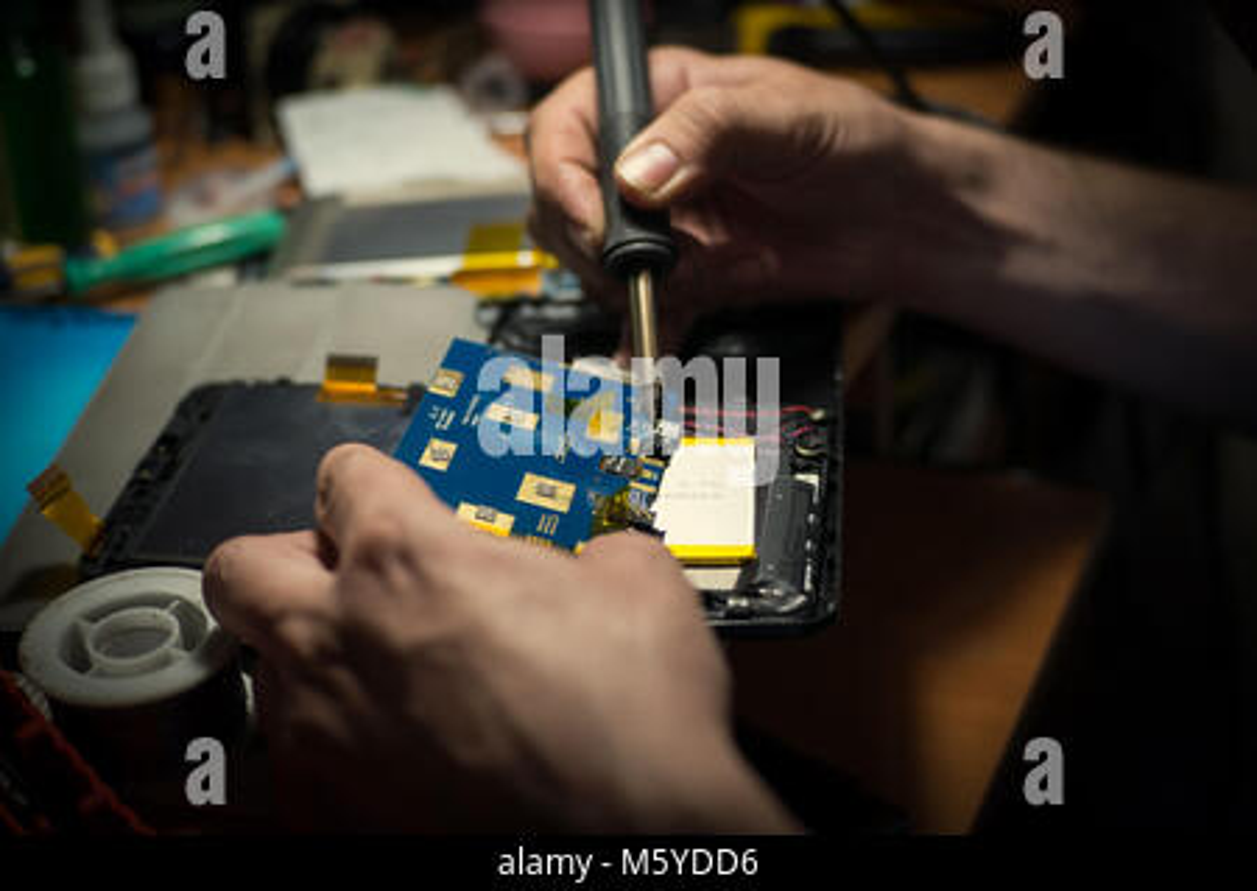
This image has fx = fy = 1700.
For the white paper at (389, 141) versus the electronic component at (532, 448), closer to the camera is the electronic component.
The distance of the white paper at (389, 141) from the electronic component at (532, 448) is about 341 mm.
